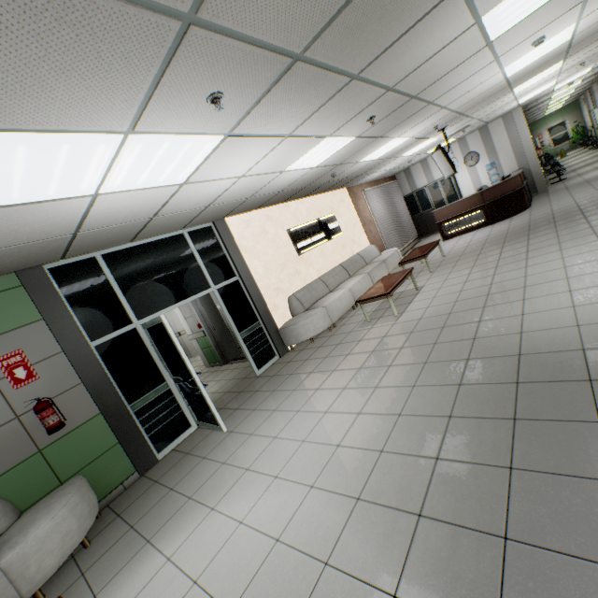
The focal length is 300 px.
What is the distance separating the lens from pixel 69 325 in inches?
164

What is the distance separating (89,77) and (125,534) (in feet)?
13.7

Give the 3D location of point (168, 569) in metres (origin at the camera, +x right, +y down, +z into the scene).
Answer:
(-1.11, 2.31, 2.55)

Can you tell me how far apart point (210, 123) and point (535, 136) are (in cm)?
3143

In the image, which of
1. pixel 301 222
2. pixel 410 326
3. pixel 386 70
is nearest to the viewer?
pixel 386 70

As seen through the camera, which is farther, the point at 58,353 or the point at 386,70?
the point at 58,353

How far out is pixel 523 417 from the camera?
240 cm

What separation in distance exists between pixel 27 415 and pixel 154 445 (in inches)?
66.0

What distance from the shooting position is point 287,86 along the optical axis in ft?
8.59

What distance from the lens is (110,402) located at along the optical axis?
4309mm

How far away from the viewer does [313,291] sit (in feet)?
25.2

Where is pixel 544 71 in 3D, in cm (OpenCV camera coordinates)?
(575, -533, 700)

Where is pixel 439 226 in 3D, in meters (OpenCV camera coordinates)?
(5.19, -2.67, 11.03)

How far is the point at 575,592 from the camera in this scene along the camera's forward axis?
4.53 ft

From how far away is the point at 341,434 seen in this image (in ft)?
10.6

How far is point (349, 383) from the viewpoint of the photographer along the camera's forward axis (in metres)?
4.19

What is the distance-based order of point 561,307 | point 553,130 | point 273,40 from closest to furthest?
1. point 273,40
2. point 561,307
3. point 553,130

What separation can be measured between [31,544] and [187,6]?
180 inches

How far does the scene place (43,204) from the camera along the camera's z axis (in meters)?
2.65

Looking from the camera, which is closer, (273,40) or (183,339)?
(273,40)

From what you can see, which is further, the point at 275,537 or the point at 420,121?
the point at 420,121

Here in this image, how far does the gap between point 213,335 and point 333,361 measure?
4305 mm

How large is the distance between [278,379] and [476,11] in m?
5.44
